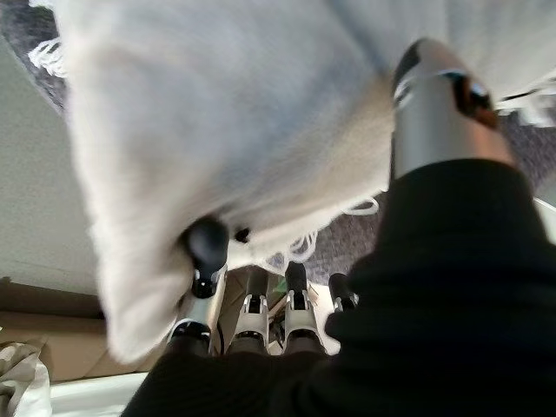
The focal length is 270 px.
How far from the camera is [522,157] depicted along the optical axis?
38.1 cm

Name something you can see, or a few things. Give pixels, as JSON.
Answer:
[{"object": "cushion", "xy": [227, 112]}]

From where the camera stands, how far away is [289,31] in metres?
0.102

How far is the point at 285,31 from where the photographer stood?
10.2cm
